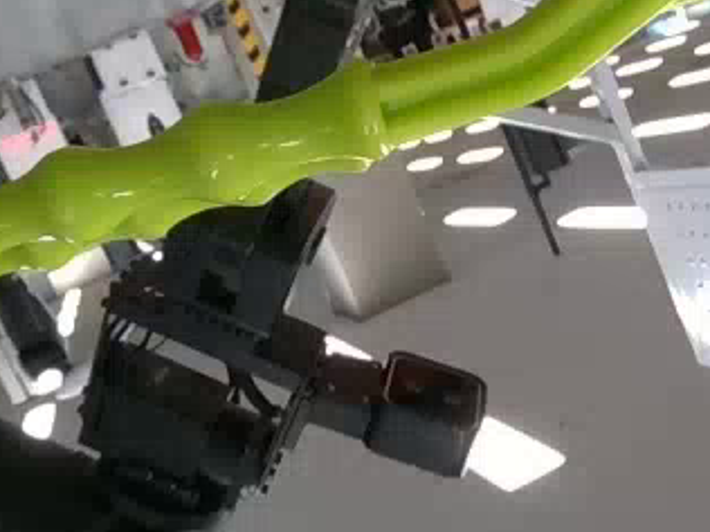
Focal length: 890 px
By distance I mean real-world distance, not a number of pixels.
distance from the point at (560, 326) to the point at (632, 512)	1.49 m
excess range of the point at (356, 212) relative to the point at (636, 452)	2.37 m
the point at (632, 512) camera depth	2.79 m
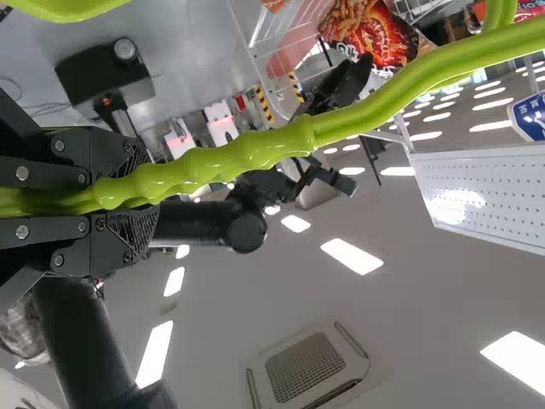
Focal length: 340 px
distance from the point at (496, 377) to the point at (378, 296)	1.04 m
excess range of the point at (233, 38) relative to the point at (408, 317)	0.87 m
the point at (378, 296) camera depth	2.71 m
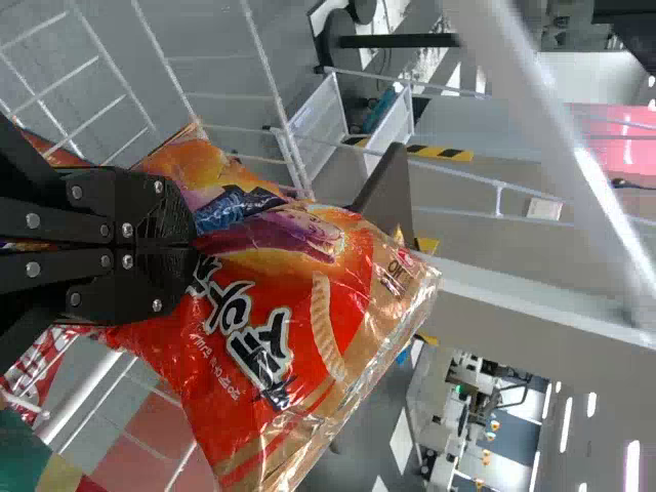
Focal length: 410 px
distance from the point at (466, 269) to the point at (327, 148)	1.98 m
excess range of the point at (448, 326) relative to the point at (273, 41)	0.39 m
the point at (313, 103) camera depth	1.96 m
